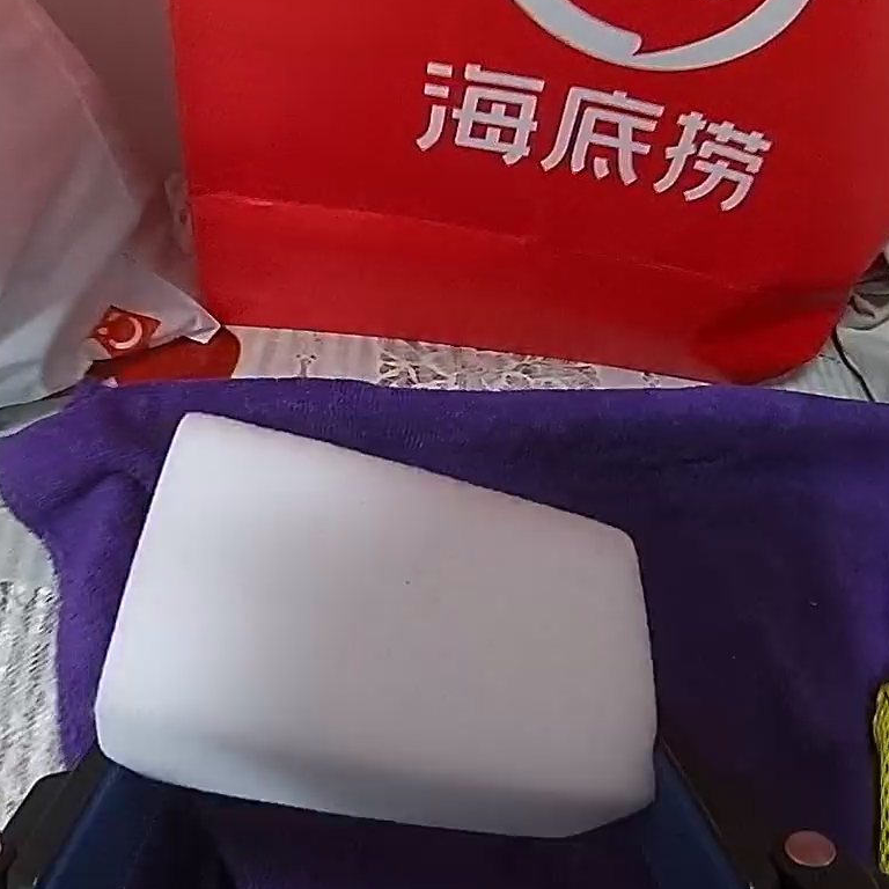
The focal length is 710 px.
From the lens, the purple towel at pixel <750, 565> is about 20.1 cm away.
Width-wise, the white sponge block at pixel <381, 631> comes in at 5.3 cm.
Measured from the camera, the white sponge block at pixel <381, 631> is 9.7 cm away.
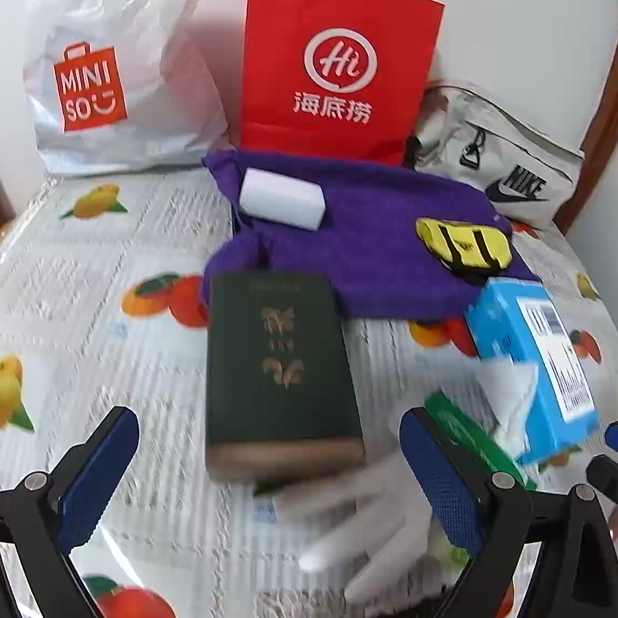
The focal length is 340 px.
From the lens, the white sponge block at pixel <282, 202> is about 30.4 cm away.
Measured from the camera, the red paper bag at pixel <334, 58> is 29.8 cm away.
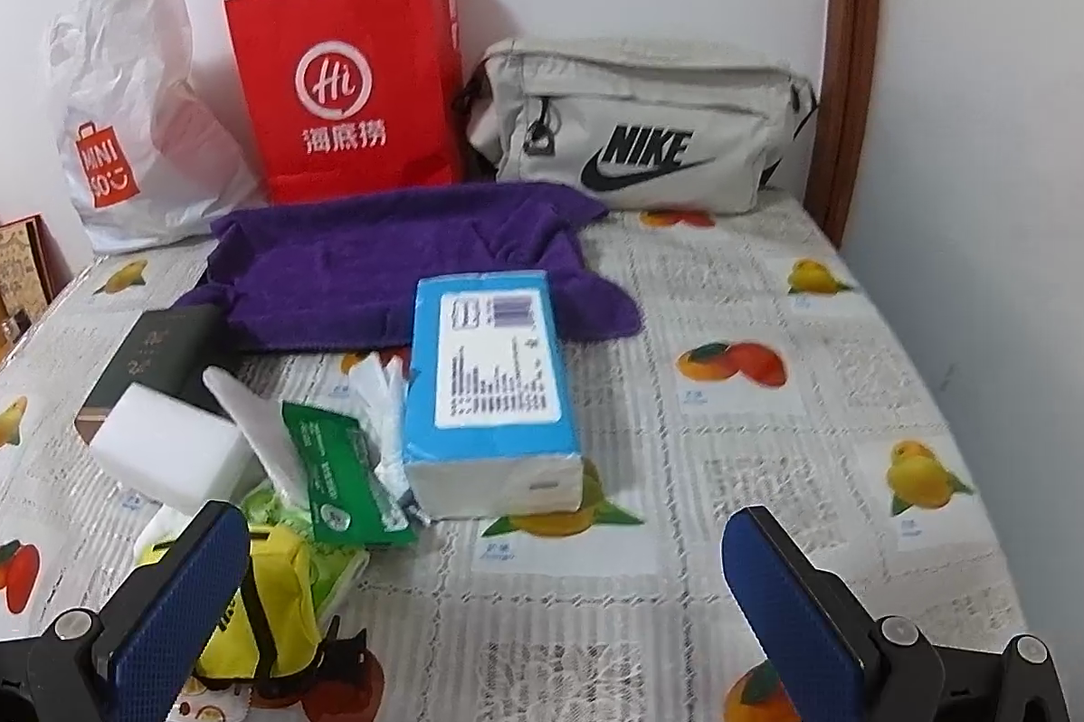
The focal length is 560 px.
From the lens, the green wipes pack at pixel <340, 475> is about 29.6 cm away.
Measured from the camera, the purple towel at pixel <385, 267> is 50.6 cm away.
